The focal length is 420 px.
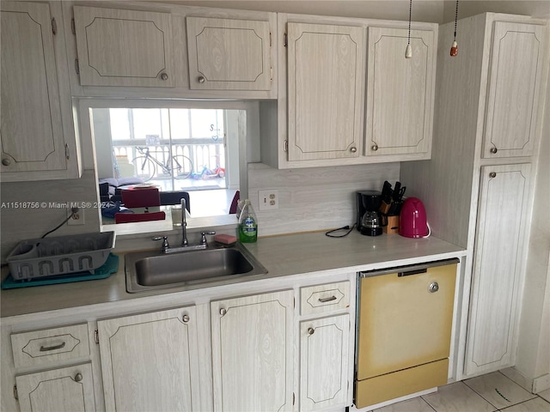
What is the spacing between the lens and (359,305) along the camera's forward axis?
2.05 meters

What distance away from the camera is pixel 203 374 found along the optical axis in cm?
184

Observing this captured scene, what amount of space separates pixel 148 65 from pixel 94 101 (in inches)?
16.6

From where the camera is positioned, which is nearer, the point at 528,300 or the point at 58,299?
the point at 58,299

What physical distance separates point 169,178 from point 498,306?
2.46 meters

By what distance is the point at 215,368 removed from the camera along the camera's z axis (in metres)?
1.85

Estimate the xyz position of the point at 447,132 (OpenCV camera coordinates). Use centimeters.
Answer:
(93, -40, 228)

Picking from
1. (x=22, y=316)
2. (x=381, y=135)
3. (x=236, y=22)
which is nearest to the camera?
(x=22, y=316)

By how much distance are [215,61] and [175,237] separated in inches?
37.8

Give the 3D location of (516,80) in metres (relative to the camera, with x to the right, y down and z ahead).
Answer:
(1.20, -0.63, 2.10)

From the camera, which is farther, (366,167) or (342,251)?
(366,167)

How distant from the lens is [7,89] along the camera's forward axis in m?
1.65

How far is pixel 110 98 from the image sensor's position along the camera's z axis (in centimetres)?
204

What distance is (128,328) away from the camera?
5.51 ft

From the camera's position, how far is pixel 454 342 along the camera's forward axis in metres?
2.37

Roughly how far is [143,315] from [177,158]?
167cm

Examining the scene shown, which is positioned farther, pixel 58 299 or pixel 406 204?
pixel 406 204

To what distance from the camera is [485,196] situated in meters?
2.17

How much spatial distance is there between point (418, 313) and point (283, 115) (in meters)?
1.24

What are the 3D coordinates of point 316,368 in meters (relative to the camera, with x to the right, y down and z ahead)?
(0.20, 0.79, 2.04)

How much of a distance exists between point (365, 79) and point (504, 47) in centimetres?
67

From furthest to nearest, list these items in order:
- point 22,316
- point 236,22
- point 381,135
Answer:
point 381,135 > point 236,22 > point 22,316

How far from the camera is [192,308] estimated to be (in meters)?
1.77
